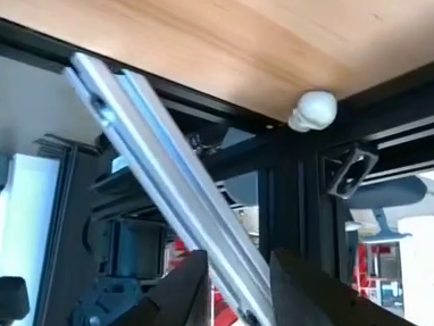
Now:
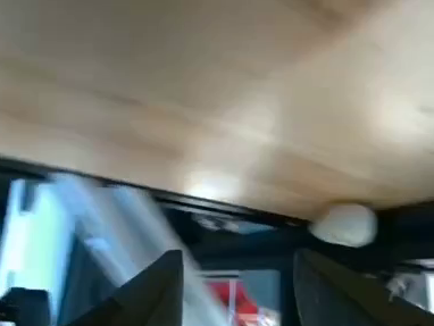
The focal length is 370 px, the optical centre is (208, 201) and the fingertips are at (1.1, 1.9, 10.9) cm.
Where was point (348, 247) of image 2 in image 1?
[316, 130]
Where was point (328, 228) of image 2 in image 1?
[301, 115]
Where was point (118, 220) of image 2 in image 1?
[132, 109]
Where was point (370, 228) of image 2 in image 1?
[334, 110]
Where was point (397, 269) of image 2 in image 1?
[356, 146]
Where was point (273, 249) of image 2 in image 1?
[253, 153]
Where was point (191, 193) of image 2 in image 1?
[188, 83]
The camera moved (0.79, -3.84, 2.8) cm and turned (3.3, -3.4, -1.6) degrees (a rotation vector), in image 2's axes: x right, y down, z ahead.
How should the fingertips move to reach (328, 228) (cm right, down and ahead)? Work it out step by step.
Same point in image 1: (301, 115)
Lens distortion: small
Without the rotation = (301, 115) rotated by (-3.3, 3.4, 1.6) degrees = (326, 139)
Shift in y = 139 - 228 = -89 px
Pixels from centre = 139 - 201 = -62 px
Depth = (focal length * move down - pixels from centre * move ahead) / shift = (370 * (-3.84) - (-62) * 2.8) / (-89) = (-1420.8 - (-173.6)) / (-89) = -1247.2 / (-89) = 14.0 cm
Right of the camera = (x - centre x) * depth / focal length = (328 - 208) * 14.0 / 370 = 4.5 cm
Down from the camera = (y - centre y) * depth / focal length = (228 - 201) * 14.0 / 370 = 1.0 cm
Offset = (right, down, depth) - fingertips = (4.5, 1.0, 14.0) - (1.1, 1.9, 10.9) = (3.4, -0.9, 3.1) cm
If I closed now, would that point be between the fingertips? no
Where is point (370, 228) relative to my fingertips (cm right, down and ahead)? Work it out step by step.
Same point in image 1: (334, 110)
Lens distortion: small
Without the rotation = (334, 110) rotated by (-3.3, 3.4, 1.6) degrees = (360, 134)
Shift in y = 134 - 228 = -94 px
Pixels from centre = 134 - 201 = -67 px
Depth = (focal length * move down - pixels from centre * move ahead) / shift = (370 * (-3.84) - (-67) * 2.8) / (-94) = (-1420.8 - (-187.6)) / (-94) = -1233.2 / (-94) = 13.1 cm
Right of the camera = (x - centre x) * depth / focal length = (370 - 208) * 13.1 / 370 = 5.7 cm
Down from the camera = (y - centre y) * depth / focal length = (228 - 201) * 13.1 / 370 = 1.0 cm
Offset = (right, down, depth) - fingertips = (5.7, 1.0, 13.1) - (1.1, 1.9, 10.9) = (4.6, -0.9, 2.2) cm
If I closed now, would that point be between the fingertips? no
